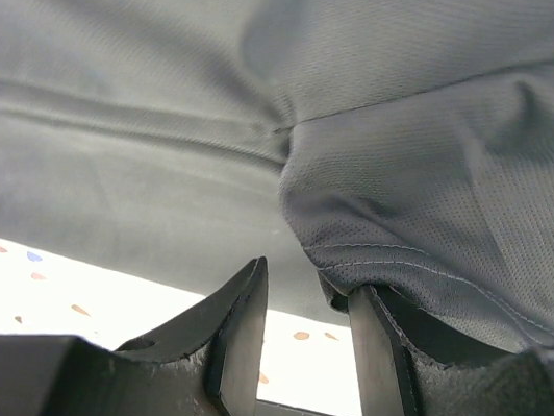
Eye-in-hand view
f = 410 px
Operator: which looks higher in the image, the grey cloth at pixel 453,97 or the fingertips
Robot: the grey cloth at pixel 453,97
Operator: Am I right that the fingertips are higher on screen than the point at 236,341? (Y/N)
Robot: Y
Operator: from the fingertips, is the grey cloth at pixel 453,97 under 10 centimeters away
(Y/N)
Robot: Y
